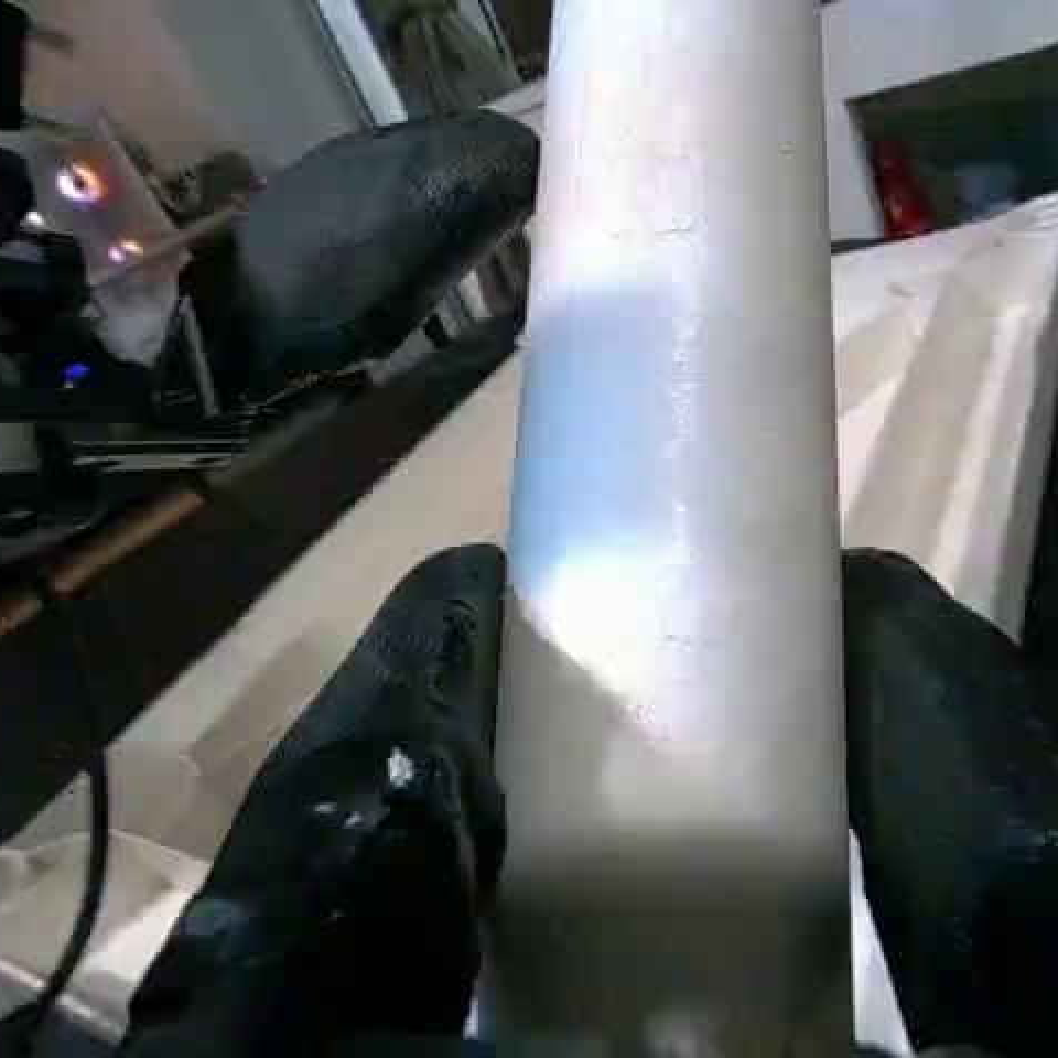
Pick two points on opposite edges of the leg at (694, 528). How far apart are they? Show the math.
Actual size: about 3.6 cm
Edge pixels: (508, 532), (836, 526)
Size in the image = sqrt((836 - 508)^2 + (532 - 526)^2) = 328 px
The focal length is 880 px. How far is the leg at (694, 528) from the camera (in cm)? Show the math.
Depth = focal length * actual size / size in the image = 880 * 3.6 / 328 = 9.7 cm
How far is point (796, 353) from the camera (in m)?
0.096
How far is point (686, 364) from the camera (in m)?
0.093
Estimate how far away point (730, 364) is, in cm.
9.3
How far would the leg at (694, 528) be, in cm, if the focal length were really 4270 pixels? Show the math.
Depth = focal length * actual size / size in the image = 4270 * 3.6 / 328 = 46.9 cm
